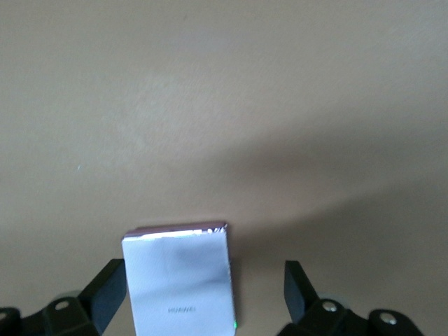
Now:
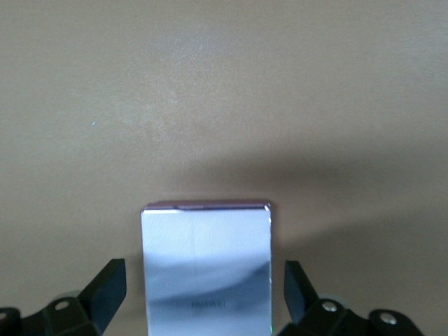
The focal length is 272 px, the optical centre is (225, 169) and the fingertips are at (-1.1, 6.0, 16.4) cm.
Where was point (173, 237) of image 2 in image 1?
[149, 258]
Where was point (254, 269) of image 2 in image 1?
[216, 280]
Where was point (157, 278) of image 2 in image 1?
[138, 292]
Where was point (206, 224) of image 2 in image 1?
[174, 246]
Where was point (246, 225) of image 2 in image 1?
[207, 245]
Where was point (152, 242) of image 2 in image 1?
[133, 263]
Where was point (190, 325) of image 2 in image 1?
[169, 327]
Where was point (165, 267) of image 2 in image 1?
[144, 282]
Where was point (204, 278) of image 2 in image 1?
[177, 289]
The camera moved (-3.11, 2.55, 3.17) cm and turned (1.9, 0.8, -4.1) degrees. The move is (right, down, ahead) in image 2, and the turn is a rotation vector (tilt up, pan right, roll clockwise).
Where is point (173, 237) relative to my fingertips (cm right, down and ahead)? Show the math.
Same point in image 1: (149, 258)
Lens distortion: small
Without the rotation = (149, 258) rotated by (-1.9, -0.8, 4.1) degrees = (137, 263)
Disparity in x = 137 − 173 = -36 px
Pixels from centre = 137 − 225 = -88 px
Depth = (focal length × move right − pixels from centre × move ahead) / disparity = (272 × (-3.11) − (-88) × 3.17) / (-36) = (-845.92 − (-278.96)) / (-36) = -566.96 / (-36) = 15.7 cm
Right of the camera = (x − centre x) × depth / focal length = (173 − 225) × 15.7 / 272 = -3.0 cm
Down from the camera = (y − centre y) × depth / focal length = (237 − 169) × 15.7 / 272 = 3.9 cm
Offset = (right, down, depth) − fingertips = (-3.0, 3.9, 15.7) − (-1.1, 6.0, 16.4) = (-1.9, -2.1, -0.7) cm
Would closing now pinch that exact spot? no
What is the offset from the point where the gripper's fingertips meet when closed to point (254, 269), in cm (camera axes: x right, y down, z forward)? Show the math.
Same point in image 1: (216, 280)
Lens distortion: small
Without the rotation = (216, 280) rotated by (-1.9, -0.8, 4.1) degrees = (204, 290)
Disparity in x = 204 − 254 = -50 px
Pixels from centre = 204 − 225 = -21 px
Depth = (focal length × move right − pixels from centre × move ahead) / disparity = (272 × (-3.11) − (-21) × 3.17) / (-50) = (-845.92 − (-66.57)) / (-50) = -779.35 / (-50) = 15.6 cm
Right of the camera = (x − centre x) × depth / focal length = (254 − 225) × 15.6 / 272 = 1.7 cm
Down from the camera = (y − centre y) × depth / focal length = (269 − 169) × 15.6 / 272 = 5.7 cm
Offset = (right, down, depth) − fingertips = (1.7, 5.7, 15.6) − (-1.1, 6.0, 16.4) = (2.8, -0.3, -0.8) cm
Would closing now pinch that exact spot? maybe
